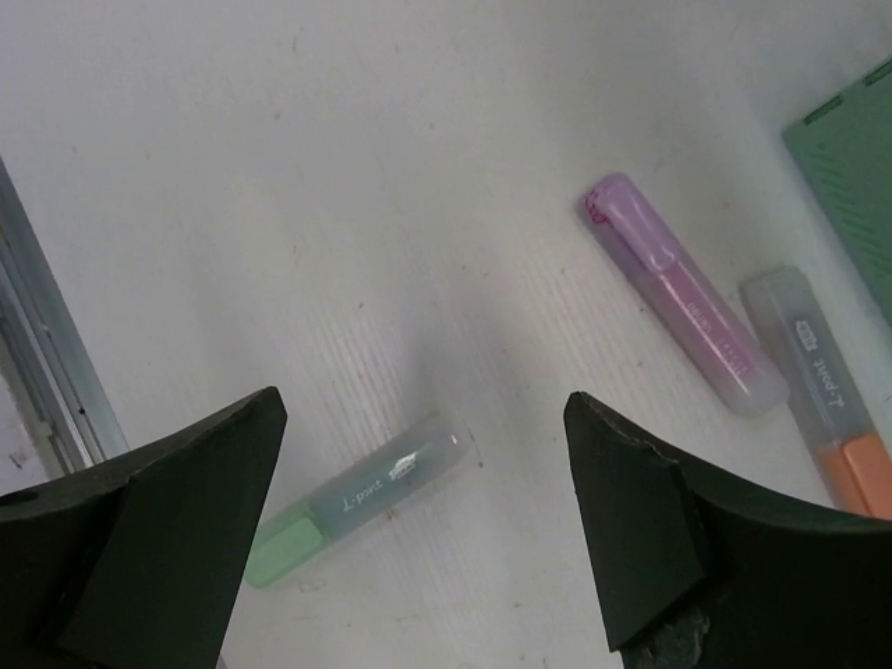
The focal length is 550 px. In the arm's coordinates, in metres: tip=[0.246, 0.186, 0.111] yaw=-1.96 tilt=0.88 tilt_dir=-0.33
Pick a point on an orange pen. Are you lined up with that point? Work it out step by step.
Orange pen: pixel (782, 305)
Going straight down, the gripper lands at: (448, 377)
Offset right in the image ≈ 0.140 m
Offset up in the image ≈ 0.033 m
Image right, in the arm's axes = (cos(yaw), sin(yaw)) = (cos(-1.96), sin(-1.96)) = (-0.379, -0.925)
Image up, in the arm's axes = (-sin(yaw), cos(yaw)) = (0.925, -0.379)
Move = offset right × image right + offset up × image up = 0.140 × (-0.379, -0.925) + 0.033 × (0.925, -0.379) = (-0.023, -0.142) m
Goal = tip + move = (0.246, 0.186) + (-0.023, -0.142) = (0.223, 0.044) m
Distance to move = √((-0.023)² + (-0.142)²) = 0.144 m
Lined up (within 0.02 m)? 0.144 ≥ 0.02, so no
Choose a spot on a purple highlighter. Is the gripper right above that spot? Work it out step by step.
Purple highlighter: pixel (633, 233)
Going straight down, the gripper lands at: (448, 377)
Offset right in the image ≈ 0.078 m
Offset up in the image ≈ 0.061 m
Image right, in the arm's axes = (cos(yaw), sin(yaw)) = (cos(-1.96), sin(-1.96)) = (-0.379, -0.925)
Image up, in the arm's axes = (-sin(yaw), cos(yaw)) = (0.925, -0.379)
Move = offset right × image right + offset up × image up = 0.078 × (-0.379, -0.925) + 0.061 × (0.925, -0.379) = (0.027, -0.095) m
Goal = tip + move = (0.246, 0.186) + (0.027, -0.095) = (0.273, 0.091) m
Distance to move = √(0.027² + (-0.095)²) = 0.099 m
Lined up (within 0.02 m)? 0.099 ≥ 0.02, so no
